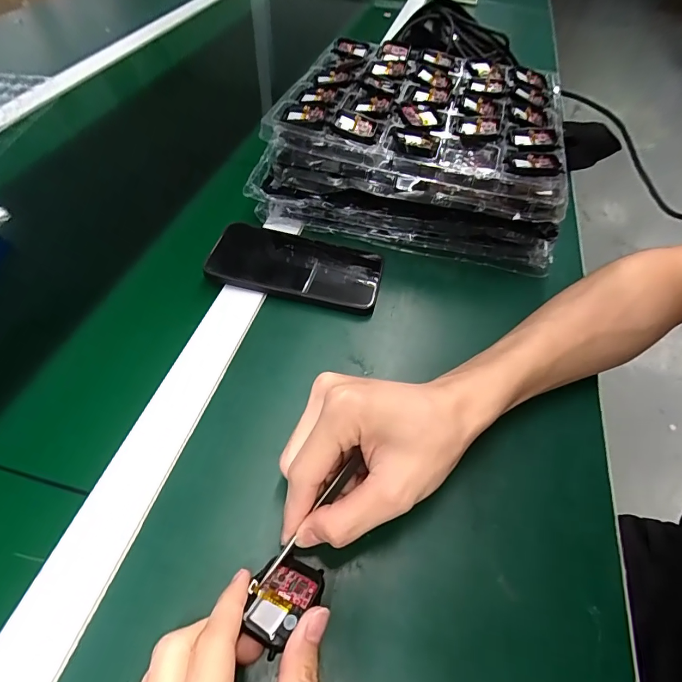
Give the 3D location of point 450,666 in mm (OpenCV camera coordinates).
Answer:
(60, 179, 223)

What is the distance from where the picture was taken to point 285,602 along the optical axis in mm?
225

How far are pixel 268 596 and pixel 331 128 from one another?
0.37 m

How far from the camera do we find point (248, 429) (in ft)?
0.98

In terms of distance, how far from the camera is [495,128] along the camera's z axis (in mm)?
394

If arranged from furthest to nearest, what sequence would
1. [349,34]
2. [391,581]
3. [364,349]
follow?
[349,34], [364,349], [391,581]

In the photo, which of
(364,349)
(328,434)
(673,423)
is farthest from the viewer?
(673,423)

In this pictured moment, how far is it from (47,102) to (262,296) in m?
0.51

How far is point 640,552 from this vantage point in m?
0.41

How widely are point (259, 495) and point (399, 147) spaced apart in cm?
31.5

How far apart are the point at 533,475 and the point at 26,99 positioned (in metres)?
0.79

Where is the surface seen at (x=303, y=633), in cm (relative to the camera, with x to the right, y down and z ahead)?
(-1.9, 14.7, 20.4)

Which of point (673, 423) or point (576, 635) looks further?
point (673, 423)

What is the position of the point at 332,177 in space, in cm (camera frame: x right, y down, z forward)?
(-0.8, -15.5, 38.5)

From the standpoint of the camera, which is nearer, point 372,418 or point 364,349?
point 372,418

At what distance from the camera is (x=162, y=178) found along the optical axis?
648 millimetres

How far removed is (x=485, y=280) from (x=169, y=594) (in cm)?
36.8

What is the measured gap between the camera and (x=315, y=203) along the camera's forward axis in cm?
40.8

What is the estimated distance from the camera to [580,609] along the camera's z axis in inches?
9.54

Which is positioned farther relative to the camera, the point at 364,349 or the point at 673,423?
the point at 673,423

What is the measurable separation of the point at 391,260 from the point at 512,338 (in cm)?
16.3

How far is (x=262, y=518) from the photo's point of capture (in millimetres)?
262

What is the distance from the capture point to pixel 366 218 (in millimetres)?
407
